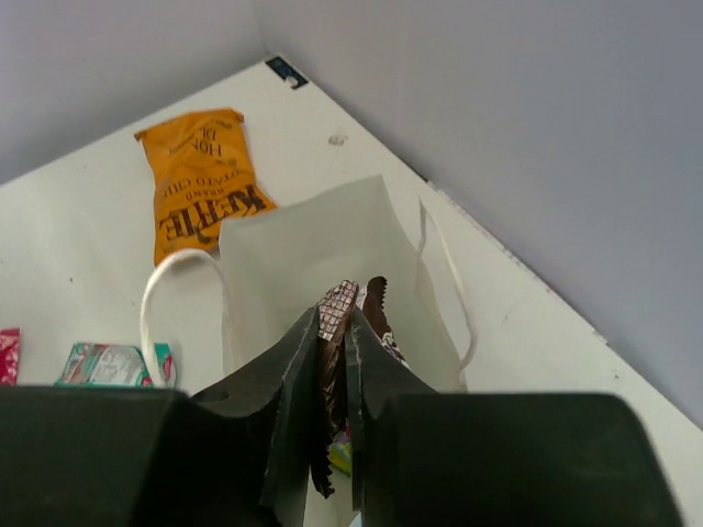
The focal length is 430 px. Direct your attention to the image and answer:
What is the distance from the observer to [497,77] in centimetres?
43.9

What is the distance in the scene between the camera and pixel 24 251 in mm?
618

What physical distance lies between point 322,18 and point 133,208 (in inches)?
15.94

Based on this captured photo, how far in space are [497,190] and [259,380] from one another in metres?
0.514

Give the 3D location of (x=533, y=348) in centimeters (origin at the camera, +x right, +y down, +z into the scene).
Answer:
(21.3, 9.2, 50.3)

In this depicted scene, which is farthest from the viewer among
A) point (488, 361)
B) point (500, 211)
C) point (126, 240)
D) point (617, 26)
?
point (126, 240)

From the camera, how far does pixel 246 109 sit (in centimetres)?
75.1

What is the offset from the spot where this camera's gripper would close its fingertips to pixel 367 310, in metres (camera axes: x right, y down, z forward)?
(0.011, -0.003, -0.008)

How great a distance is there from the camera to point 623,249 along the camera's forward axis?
0.424 metres

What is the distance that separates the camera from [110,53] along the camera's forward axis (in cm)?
69.4

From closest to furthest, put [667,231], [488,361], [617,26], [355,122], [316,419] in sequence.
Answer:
[316,419], [617,26], [667,231], [488,361], [355,122]

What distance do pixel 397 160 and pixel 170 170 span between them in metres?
0.336

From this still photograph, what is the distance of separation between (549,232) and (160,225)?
1.618 ft

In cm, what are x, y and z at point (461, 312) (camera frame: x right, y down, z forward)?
(13.6, 5.2, 53.3)

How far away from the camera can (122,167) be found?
695 millimetres

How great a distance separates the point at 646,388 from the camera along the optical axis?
47.2cm

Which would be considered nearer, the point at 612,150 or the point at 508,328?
the point at 612,150

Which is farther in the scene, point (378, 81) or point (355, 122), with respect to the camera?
point (355, 122)

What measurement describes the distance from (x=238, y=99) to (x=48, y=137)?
1.075 feet

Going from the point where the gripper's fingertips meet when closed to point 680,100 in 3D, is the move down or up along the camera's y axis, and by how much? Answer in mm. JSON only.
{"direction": "up", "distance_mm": 140}

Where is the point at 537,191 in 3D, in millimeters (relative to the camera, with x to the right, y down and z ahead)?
(209, -88, 481)

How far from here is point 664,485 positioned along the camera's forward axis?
0.101 feet

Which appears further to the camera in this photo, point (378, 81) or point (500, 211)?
point (378, 81)

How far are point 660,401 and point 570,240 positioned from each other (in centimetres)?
19.9

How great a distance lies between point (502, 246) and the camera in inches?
22.78

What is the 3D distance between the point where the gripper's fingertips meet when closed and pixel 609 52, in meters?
0.335

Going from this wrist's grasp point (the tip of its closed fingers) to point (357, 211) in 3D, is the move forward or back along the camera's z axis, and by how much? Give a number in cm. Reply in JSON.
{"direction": "forward", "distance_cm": 15.0}
